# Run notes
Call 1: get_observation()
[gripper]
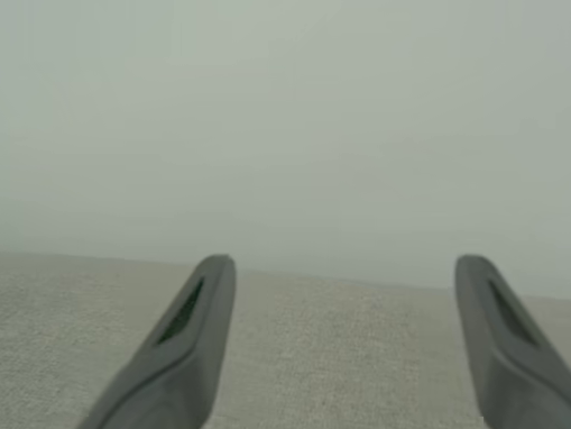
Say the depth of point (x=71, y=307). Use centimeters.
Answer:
44.3 centimeters
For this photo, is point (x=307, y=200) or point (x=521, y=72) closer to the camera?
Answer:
point (x=521, y=72)
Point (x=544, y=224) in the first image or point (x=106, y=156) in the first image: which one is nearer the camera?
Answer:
point (x=544, y=224) in the first image
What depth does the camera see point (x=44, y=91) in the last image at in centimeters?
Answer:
69.1 centimeters
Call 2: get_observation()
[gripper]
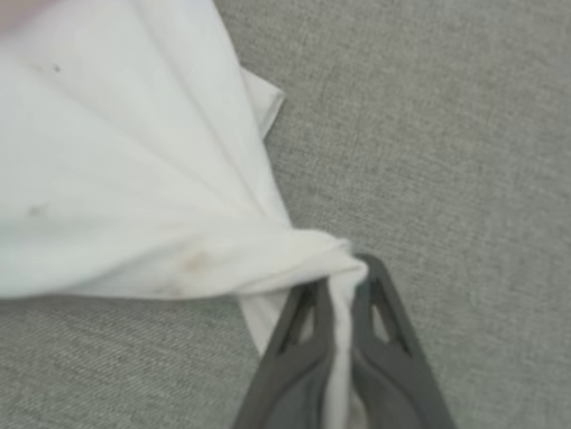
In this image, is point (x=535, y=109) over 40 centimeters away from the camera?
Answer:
no
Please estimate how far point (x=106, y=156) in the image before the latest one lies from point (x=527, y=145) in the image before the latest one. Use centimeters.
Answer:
49.3 centimeters
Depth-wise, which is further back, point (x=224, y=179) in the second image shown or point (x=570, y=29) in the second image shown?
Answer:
point (x=570, y=29) in the second image shown
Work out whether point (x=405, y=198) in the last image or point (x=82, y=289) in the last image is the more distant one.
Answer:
point (x=405, y=198) in the last image
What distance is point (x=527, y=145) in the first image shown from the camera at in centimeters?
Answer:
56.1 centimeters
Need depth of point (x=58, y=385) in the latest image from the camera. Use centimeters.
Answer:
14.0 centimeters
